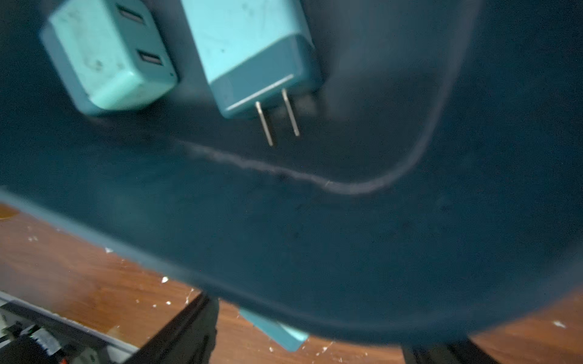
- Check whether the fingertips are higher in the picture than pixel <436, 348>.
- Yes.
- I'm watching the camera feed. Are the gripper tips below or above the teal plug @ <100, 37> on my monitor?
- In the picture, the gripper tips are below the teal plug @ <100, 37>.
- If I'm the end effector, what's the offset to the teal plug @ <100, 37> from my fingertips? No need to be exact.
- Using the gripper's own axes, the move from the fingertips to the teal plug @ <100, 37> is 9 centimetres to the left, 10 centimetres up and 4 centimetres forward.
